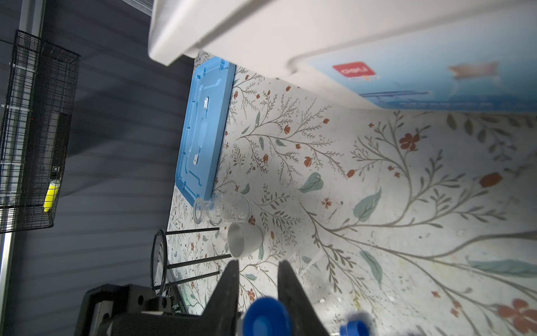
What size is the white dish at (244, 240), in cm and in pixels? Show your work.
Actual size ≈ 5.1 cm
Edges: (227, 240), (262, 240)
Size in the image = 262 − 227 = 35 px
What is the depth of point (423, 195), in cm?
13.7
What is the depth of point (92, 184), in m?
0.563
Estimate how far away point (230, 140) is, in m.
0.378
